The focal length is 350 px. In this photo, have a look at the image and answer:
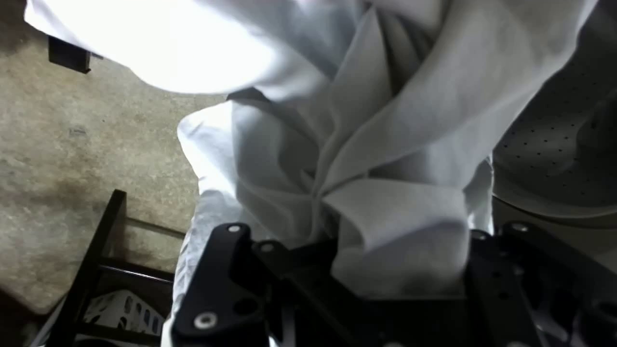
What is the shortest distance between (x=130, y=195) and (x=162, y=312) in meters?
0.570

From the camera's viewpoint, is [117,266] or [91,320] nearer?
[117,266]

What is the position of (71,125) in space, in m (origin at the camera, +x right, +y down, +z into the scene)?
(-0.647, -0.137, 0.958)

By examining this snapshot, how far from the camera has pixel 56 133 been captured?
966 millimetres

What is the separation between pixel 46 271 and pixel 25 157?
46.1cm

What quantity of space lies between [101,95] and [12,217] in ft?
1.728

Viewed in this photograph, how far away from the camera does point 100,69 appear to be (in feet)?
2.914

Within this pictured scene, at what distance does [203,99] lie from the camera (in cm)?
96.1

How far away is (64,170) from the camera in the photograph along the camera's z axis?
1.029 meters

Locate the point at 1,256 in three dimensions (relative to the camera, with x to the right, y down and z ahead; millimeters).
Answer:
(-1013, 265, 1163)

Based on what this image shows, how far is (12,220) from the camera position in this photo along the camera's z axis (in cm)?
109.7

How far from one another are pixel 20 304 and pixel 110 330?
0.499m

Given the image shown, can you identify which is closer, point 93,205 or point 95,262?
point 95,262

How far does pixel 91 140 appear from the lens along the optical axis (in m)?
0.988

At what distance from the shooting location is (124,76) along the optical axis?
2.972 feet

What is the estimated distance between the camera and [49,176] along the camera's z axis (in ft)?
3.392

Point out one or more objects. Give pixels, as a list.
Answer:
- cloth (385, 217)
- perforated drum (549, 144)
